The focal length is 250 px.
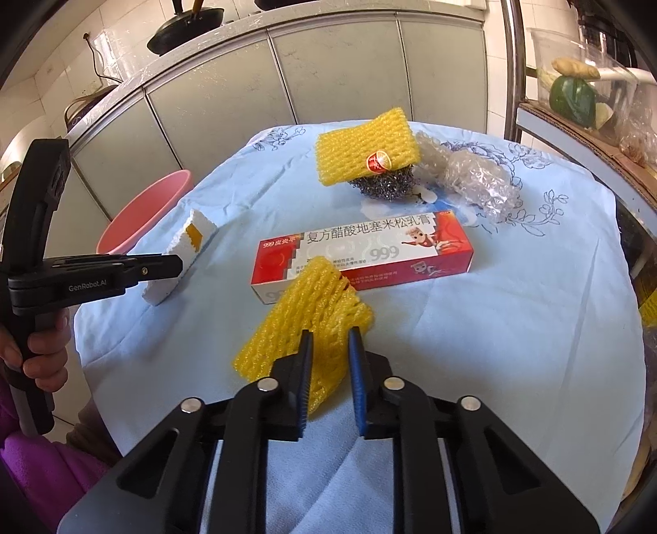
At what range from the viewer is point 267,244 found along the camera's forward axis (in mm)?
168

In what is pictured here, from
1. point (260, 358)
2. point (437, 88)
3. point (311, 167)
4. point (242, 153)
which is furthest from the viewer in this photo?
point (437, 88)

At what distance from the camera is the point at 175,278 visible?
190 millimetres

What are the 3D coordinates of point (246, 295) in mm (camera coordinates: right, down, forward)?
(-59, 17, 173)

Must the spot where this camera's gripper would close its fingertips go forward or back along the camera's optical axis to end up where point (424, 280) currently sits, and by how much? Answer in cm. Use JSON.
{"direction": "forward", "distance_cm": 2.2}

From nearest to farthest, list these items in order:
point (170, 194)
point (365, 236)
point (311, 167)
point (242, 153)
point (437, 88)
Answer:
point (365, 236) < point (311, 167) < point (242, 153) < point (170, 194) < point (437, 88)

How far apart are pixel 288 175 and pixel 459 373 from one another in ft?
0.854

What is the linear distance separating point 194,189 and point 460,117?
3.101 ft

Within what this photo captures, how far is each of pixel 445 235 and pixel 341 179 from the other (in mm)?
86

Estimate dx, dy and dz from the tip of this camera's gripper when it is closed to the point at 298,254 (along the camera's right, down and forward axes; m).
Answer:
(-0.020, -0.047, 0.026)

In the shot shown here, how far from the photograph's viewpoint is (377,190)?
19.1cm

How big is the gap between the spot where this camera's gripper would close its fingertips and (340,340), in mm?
10

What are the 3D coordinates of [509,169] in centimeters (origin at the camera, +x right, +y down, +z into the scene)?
(18.5, -10.5, 19.5)

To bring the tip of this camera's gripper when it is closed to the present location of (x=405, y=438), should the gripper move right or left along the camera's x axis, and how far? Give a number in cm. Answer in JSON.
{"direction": "right", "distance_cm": 1.9}

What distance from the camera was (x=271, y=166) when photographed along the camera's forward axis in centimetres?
30.3

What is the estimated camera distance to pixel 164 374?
5.56 inches

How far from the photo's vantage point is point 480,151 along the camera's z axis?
0.213 metres

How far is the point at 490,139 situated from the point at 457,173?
0.443ft

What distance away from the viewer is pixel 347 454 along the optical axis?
0.097 meters

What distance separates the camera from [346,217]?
20.4 centimetres

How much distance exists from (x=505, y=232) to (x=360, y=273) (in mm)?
124

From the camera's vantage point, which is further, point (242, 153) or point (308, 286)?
point (242, 153)

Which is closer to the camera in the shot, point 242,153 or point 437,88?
point 242,153

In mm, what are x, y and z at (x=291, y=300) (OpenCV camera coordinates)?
(-20, 15, 131)

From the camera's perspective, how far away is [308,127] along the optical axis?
0.339 m

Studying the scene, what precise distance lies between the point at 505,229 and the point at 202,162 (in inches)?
31.84

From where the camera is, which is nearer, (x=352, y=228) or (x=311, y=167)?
(x=352, y=228)
